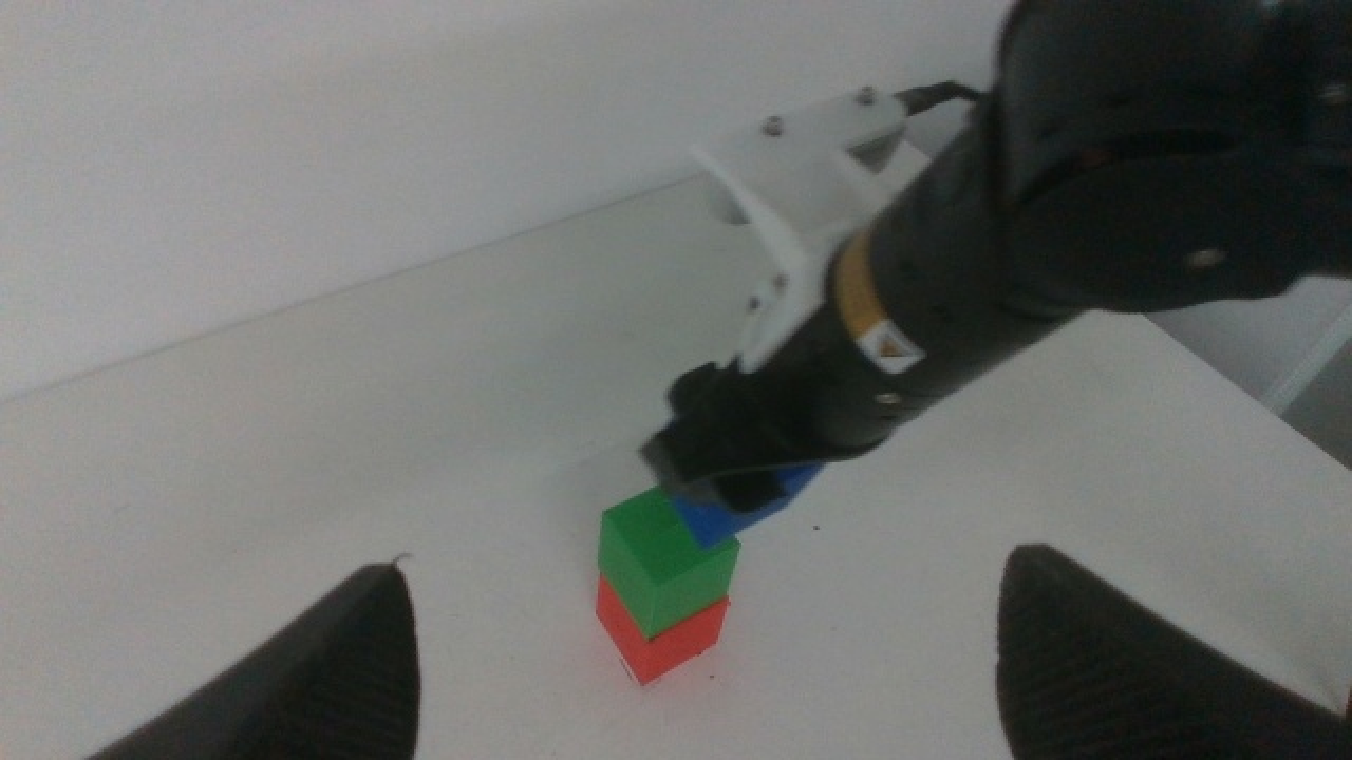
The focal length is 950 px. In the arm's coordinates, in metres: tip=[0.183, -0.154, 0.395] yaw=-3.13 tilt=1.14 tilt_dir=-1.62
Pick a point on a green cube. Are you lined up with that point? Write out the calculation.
Green cube: pixel (668, 577)
Spot straight below the gripper: below the picture
Gap right in the picture ≈ 0.022 m
Gap up in the picture ≈ 0.177 m
Picture right, in the arm's axes = (cos(yaw), sin(yaw)) = (cos(-3.13), sin(-3.13)) = (-1.000, -0.012)
Picture up, in the arm's axes = (-sin(yaw), cos(yaw)) = (0.012, -1.000)
Move = gap right × picture right + gap up × picture up = 0.022 × (-1.000, -0.012) + 0.177 × (0.012, -1.000) = (-0.020, -0.177) m
New position = tip + move = (0.183, -0.154) + (-0.020, -0.177) = (0.163, -0.331) m
Distance to move = √((-0.020)² + (-0.177)²) = 0.178 m
Lined up (within 0.02 m)? 0.178 ≥ 0.02, so no
